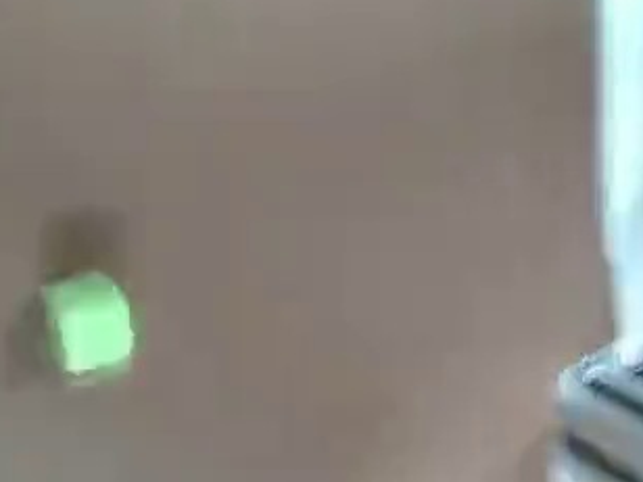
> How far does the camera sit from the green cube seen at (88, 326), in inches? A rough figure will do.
9 inches
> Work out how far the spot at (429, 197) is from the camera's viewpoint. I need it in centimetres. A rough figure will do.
32 centimetres
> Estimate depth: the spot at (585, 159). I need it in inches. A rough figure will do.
14 inches
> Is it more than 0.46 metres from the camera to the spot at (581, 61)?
no
